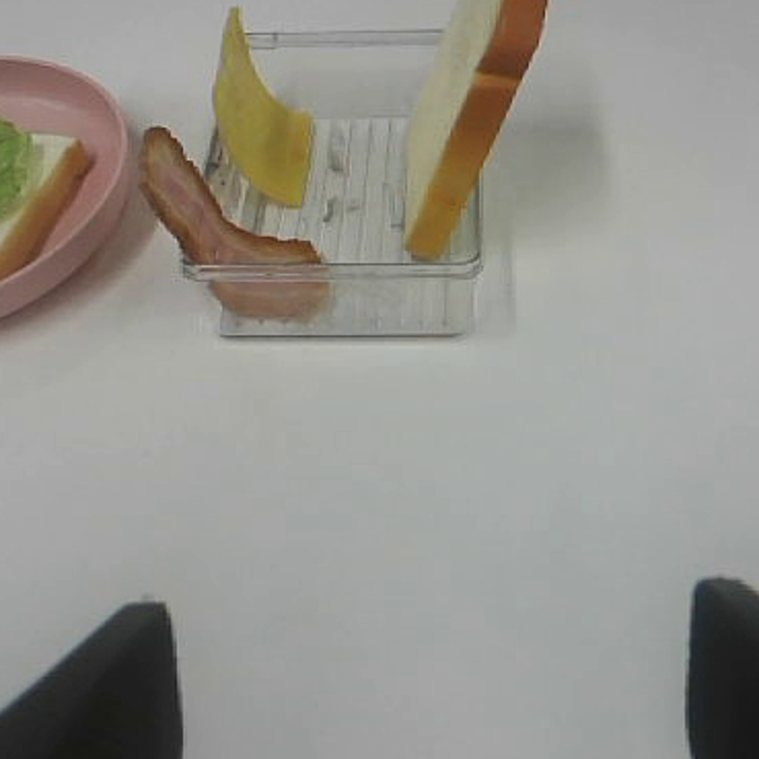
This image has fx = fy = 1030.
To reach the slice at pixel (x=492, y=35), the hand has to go right.
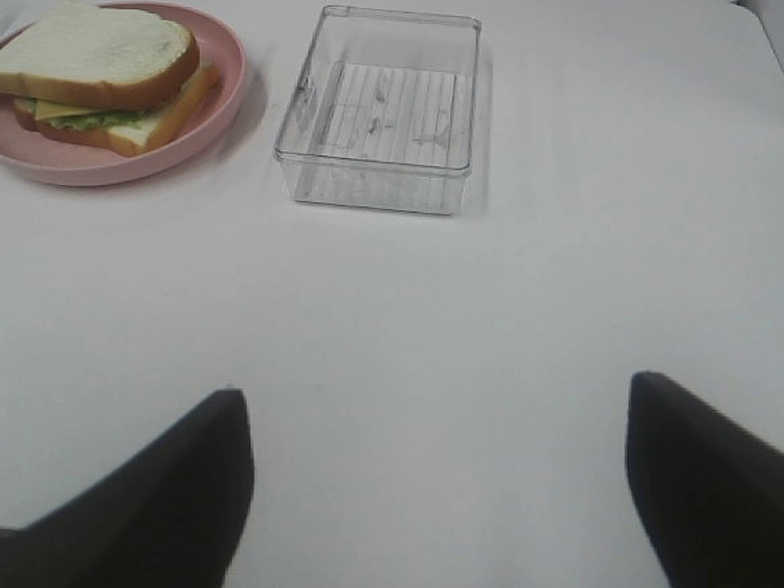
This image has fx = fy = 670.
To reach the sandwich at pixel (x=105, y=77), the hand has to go left.
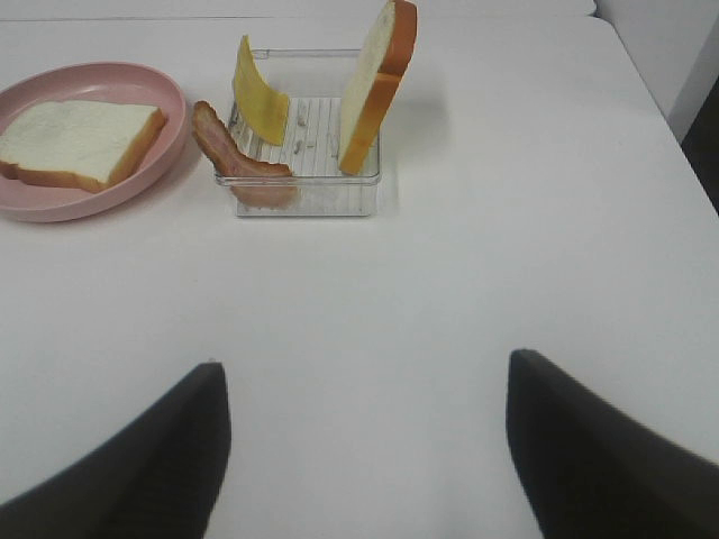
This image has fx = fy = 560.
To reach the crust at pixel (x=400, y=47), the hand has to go right.
